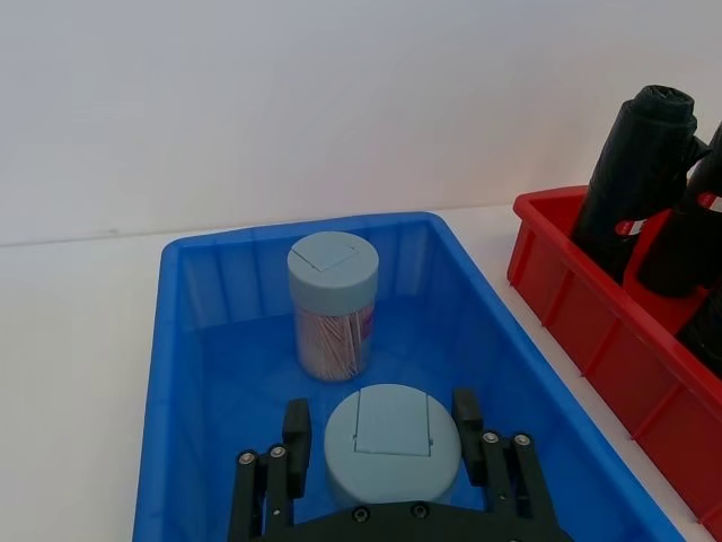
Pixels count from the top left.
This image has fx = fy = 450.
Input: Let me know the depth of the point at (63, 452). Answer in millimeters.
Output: 234 millimeters
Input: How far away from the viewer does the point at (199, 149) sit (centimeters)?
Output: 34.3 centimeters
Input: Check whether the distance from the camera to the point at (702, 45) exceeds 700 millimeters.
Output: no
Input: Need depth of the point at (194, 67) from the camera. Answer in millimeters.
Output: 306 millimeters
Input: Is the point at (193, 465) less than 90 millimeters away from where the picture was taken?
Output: no
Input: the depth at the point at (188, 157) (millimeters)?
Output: 344 millimeters
